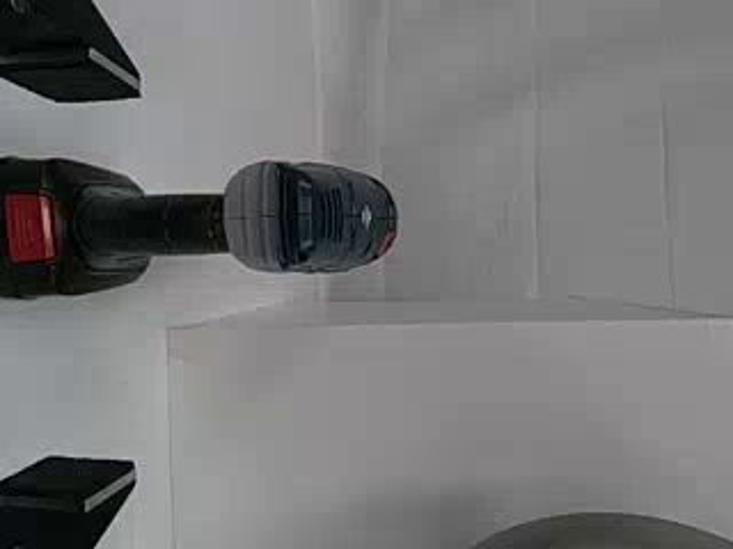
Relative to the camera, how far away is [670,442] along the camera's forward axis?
0.326 meters

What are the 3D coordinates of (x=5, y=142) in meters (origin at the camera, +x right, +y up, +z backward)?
(-0.170, 0.062, -0.234)

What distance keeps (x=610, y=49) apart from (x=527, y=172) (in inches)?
11.02

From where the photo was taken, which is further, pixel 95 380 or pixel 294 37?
pixel 294 37

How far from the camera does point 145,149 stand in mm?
353

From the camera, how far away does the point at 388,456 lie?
348 mm

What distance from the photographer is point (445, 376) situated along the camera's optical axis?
0.344 meters

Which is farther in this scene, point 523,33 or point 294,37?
point 523,33

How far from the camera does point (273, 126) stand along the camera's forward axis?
66.2 centimetres

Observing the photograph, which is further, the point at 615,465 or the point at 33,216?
the point at 615,465

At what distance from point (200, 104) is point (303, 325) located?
0.234 m

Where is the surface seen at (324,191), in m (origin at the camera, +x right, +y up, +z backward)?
(-0.016, 0.031, -0.187)

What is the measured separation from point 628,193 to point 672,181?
0.081 meters

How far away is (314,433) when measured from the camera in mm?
354

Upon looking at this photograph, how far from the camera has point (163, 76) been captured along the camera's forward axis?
1.261 feet

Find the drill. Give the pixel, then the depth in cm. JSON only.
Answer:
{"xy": [166, 225], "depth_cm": 21.8}

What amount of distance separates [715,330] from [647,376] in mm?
54

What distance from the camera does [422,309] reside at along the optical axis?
45.0 centimetres
